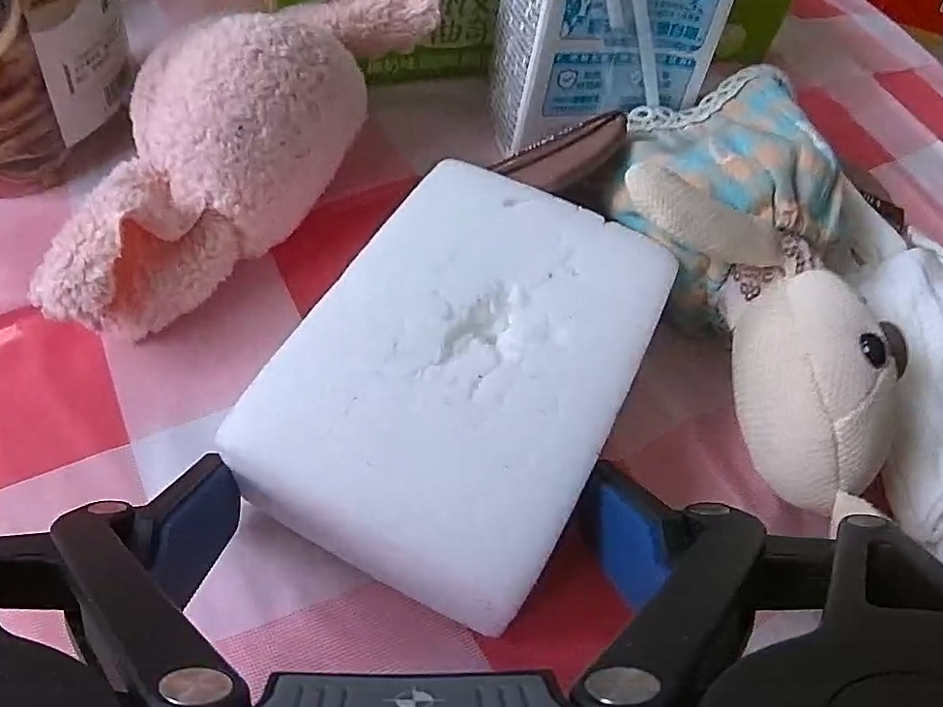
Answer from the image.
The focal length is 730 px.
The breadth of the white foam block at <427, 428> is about 2.6 inches.
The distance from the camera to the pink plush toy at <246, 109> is 6.9 inches.
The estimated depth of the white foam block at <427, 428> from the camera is 5.4 inches.
